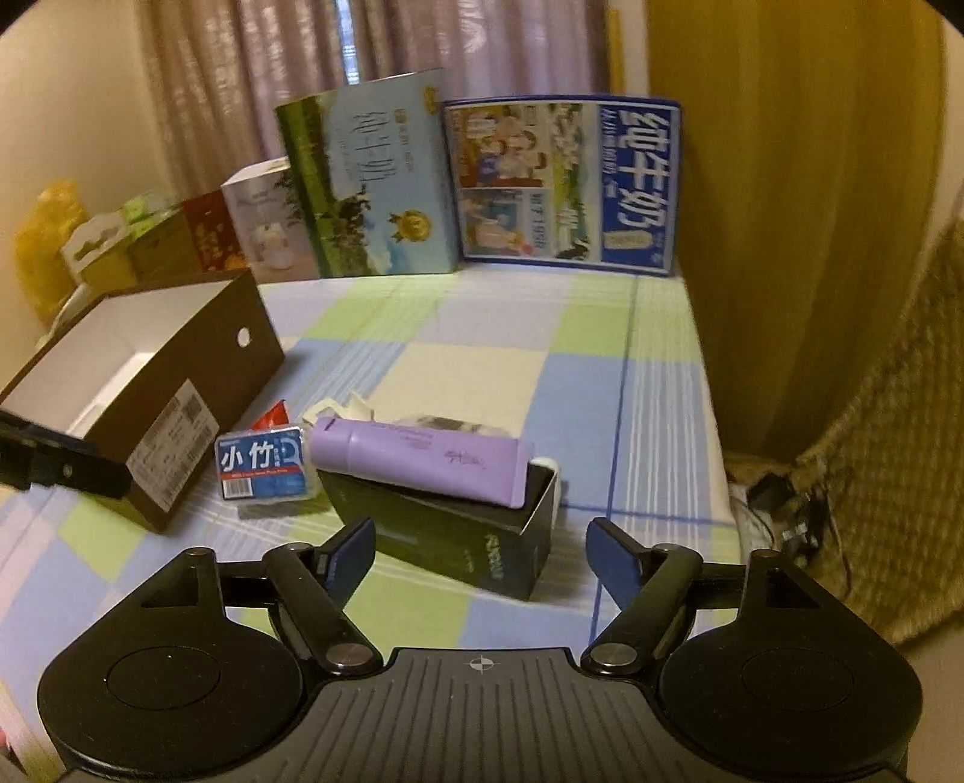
- Which would take fewer copies to span the length of a table: the box near <366, 148> or the purple tube near <473, 466>?
- The box.
- In a largest-first ranking, would it be wrong to place the purple tube near <473, 466> behind the box near <366, 148>?
- No.
